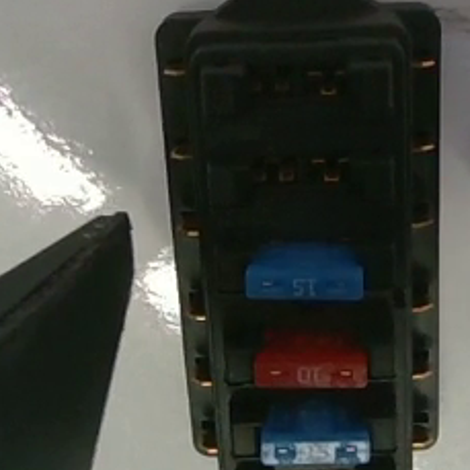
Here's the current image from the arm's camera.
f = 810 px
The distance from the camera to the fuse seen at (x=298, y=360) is 5.2 inches.
